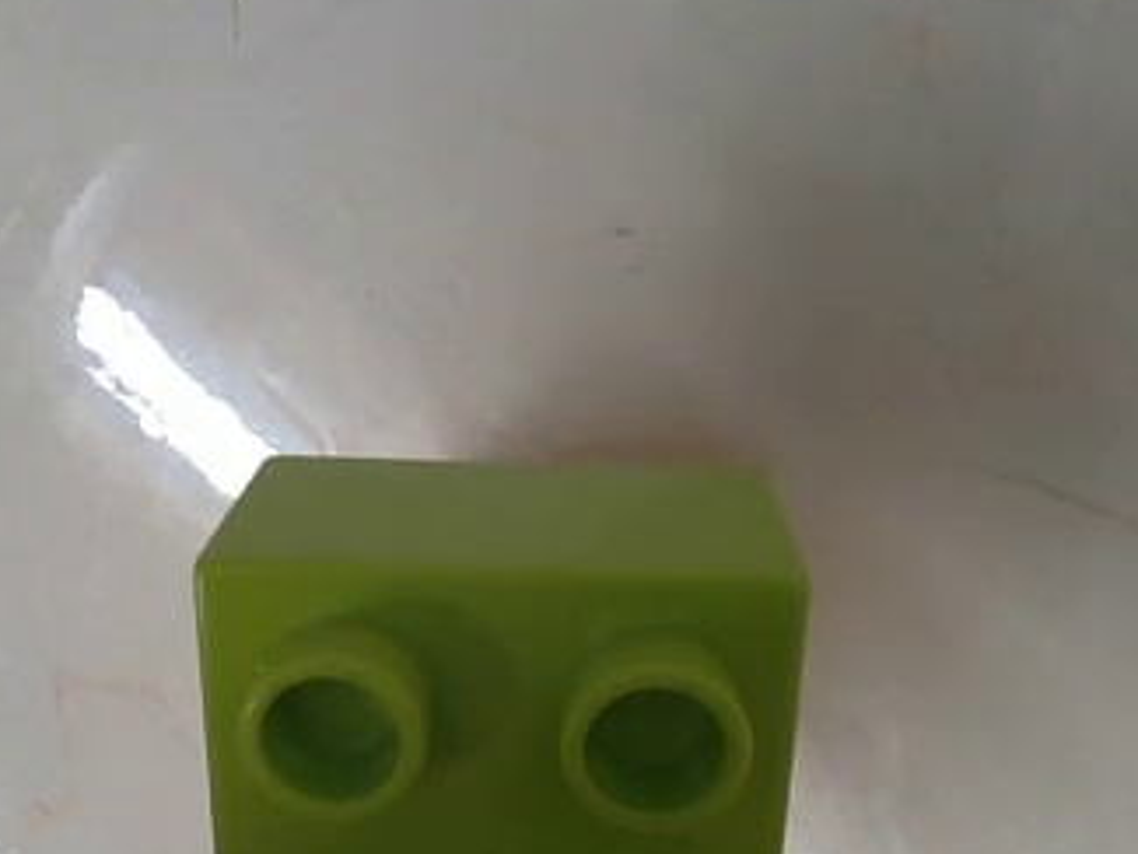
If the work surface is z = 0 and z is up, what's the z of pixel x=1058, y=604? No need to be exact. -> Around 0 inches.
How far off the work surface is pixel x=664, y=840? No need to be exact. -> Around 2 inches.
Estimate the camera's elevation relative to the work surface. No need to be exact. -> Around 5 inches.
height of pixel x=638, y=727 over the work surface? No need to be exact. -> Around 2 inches.
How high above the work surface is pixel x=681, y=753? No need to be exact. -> Around 2 inches.
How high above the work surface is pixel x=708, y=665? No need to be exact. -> Around 2 inches.
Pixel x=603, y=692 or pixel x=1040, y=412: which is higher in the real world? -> Pixel x=603, y=692.
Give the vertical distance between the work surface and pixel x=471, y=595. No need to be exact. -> Around 2 inches.
